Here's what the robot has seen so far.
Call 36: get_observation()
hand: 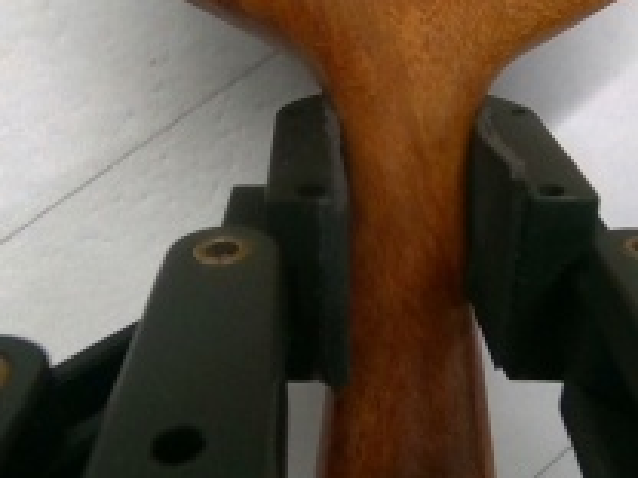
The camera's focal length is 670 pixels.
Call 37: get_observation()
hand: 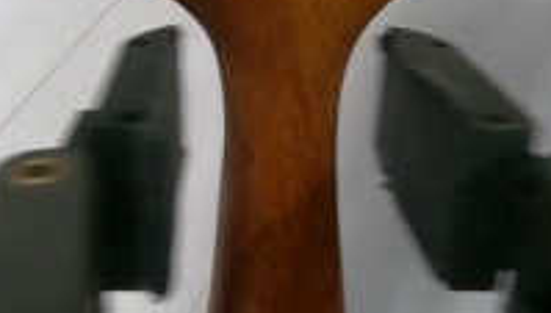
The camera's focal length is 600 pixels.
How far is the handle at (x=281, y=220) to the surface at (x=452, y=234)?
2.5 cm

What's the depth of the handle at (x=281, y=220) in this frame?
9.4 cm

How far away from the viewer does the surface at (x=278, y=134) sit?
9.6 cm

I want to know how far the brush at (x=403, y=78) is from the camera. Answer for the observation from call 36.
9.7 cm

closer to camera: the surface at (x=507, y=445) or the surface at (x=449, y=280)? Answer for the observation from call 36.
the surface at (x=449, y=280)

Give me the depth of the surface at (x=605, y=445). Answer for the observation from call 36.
7.5 cm

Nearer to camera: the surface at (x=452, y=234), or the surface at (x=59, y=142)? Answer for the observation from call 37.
the surface at (x=452, y=234)

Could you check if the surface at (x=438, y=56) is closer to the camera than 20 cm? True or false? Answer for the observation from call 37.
true

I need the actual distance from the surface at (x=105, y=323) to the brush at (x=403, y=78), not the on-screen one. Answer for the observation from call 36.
6.9 cm

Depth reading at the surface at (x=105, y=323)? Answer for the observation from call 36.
12.2 cm

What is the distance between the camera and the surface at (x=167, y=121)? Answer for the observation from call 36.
12.5 cm

